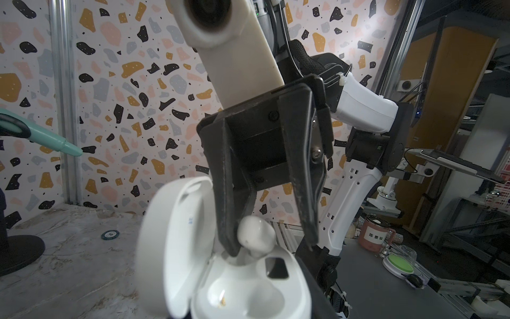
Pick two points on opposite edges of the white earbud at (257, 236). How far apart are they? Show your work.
Real size ≈ 2.0 cm
Endpoints: (241, 220), (271, 250)
Size in pixels = √((271 − 241)² + (250 − 220)²) = 42 px
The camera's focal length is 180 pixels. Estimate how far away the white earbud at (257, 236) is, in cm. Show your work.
Depth = focal length × real size ÷ size in pixels = 180 × 2.0 ÷ 42 = 8.6 cm
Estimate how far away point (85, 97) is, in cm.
58.1
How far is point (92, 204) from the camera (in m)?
0.67
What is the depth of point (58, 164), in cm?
58.6
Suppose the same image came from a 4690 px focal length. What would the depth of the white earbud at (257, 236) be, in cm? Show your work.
Depth = focal length × real size ÷ size in pixels = 4690 × 2.0 ÷ 42 = 223.3 cm
